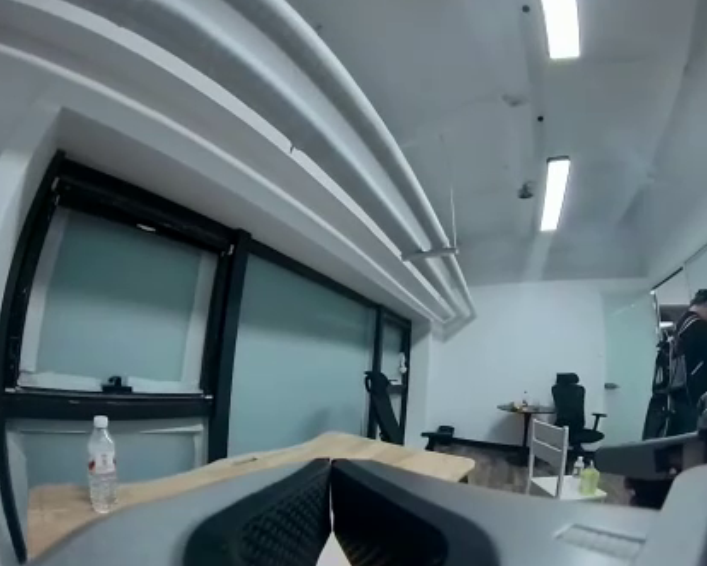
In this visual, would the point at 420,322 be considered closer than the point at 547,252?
Yes

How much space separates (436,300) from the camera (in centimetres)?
320.4

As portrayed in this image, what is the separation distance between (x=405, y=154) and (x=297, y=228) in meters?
1.92

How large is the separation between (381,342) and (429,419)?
152.6 centimetres

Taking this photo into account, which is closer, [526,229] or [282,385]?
[282,385]

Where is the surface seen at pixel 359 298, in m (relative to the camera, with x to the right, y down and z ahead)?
(0.057, 0.141, 2.415)

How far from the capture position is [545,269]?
12.059 feet

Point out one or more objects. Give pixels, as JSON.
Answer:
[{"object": "person", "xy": [699, 354]}, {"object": "table", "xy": [282, 464]}]

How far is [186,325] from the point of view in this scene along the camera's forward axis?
3.479 ft

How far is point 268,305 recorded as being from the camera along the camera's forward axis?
1.52 metres

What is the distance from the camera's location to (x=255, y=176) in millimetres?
1121

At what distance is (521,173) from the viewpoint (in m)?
2.70

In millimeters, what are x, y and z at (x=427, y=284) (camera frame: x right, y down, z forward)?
(800, 6, 2770)

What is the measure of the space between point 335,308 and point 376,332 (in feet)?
2.25

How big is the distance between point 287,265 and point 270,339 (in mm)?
488

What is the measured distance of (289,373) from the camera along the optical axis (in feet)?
5.16

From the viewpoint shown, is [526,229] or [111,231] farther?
[526,229]

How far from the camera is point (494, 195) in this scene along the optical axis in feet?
10.37
